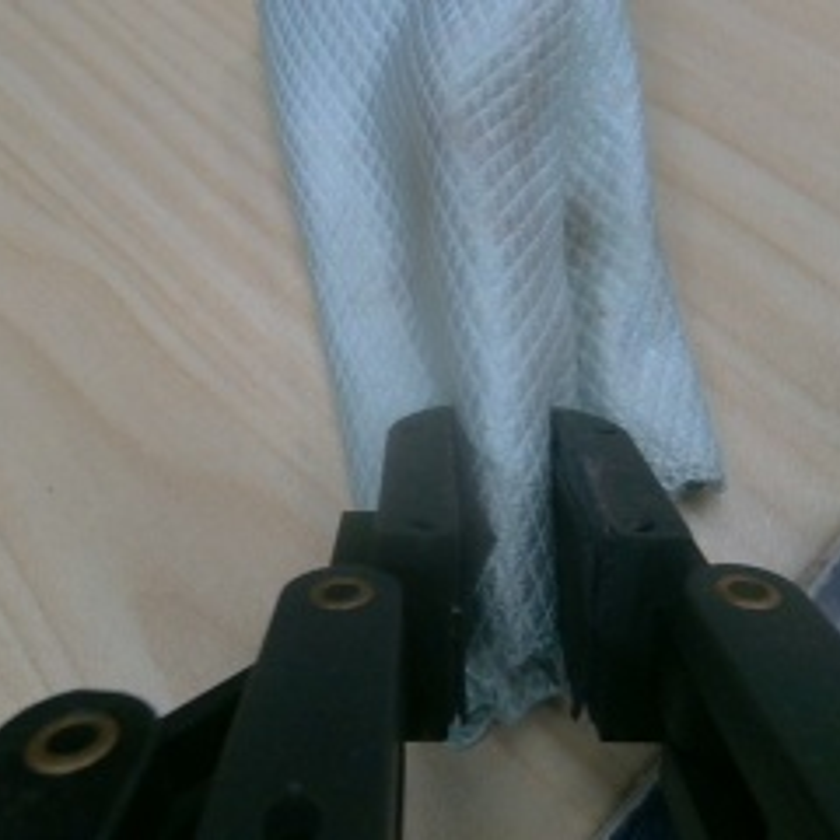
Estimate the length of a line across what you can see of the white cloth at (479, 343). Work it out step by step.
Real size ~ 5.2 cm
Edge pixels: (333, 375), (672, 303)
Apparent size = sqrt((672 - 333)**2 + (375 - 303)**2) = 347 px
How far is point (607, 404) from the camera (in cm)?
10.1
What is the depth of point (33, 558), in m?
0.13
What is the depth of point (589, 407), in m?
0.10
